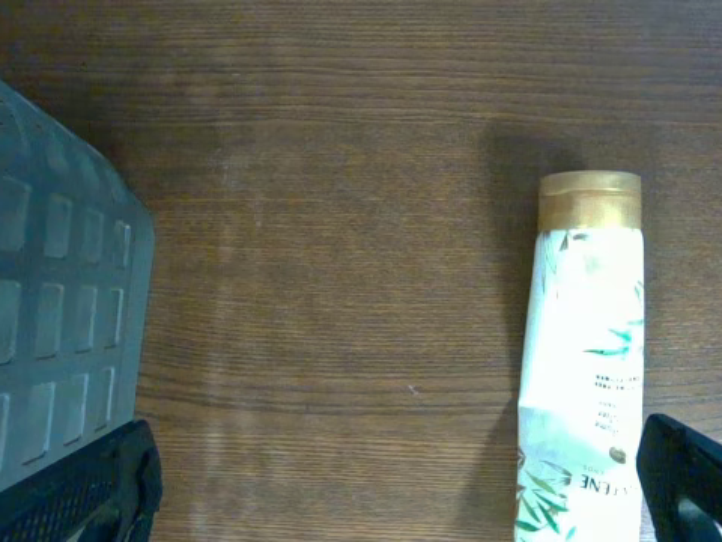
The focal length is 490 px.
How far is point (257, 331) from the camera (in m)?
0.272
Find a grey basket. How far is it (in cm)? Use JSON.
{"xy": [36, 226], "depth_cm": 16.9}
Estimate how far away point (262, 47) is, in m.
0.287
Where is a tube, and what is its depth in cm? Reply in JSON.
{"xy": [582, 377], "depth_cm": 23.9}
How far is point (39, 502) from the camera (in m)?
0.065
